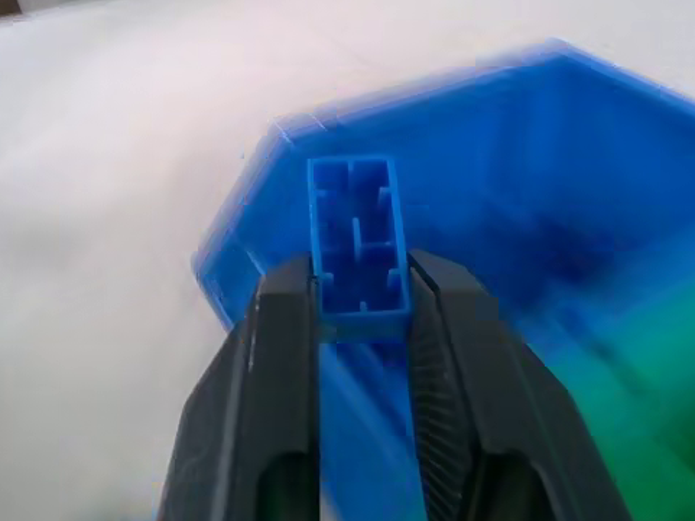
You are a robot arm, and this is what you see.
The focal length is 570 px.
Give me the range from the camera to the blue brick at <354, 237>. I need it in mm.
Roughly 97 mm.
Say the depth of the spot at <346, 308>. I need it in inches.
Roughly 3.7 in.
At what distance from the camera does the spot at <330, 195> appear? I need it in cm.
Roughly 10.4 cm.
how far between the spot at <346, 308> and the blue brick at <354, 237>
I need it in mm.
Roughly 12 mm.
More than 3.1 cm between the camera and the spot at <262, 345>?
Yes.
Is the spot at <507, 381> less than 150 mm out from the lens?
Yes.
